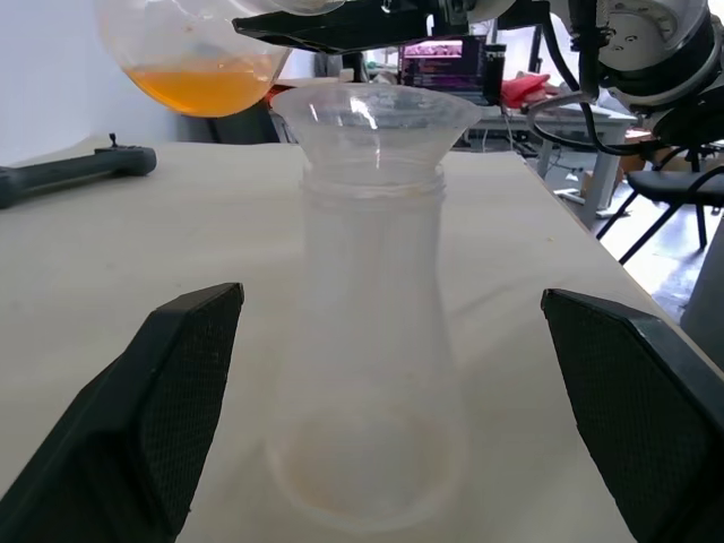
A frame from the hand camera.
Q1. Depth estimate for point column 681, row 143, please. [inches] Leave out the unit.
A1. 13.1

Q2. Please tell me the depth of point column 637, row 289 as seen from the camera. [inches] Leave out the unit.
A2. 13.4

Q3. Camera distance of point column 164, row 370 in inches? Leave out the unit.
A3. 2.5

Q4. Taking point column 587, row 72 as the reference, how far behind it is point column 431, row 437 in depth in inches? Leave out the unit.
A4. 1.5

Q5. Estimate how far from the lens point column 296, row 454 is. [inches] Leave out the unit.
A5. 7.6

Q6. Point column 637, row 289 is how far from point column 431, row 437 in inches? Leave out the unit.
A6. 9.3

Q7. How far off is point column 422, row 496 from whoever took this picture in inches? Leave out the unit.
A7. 7.0

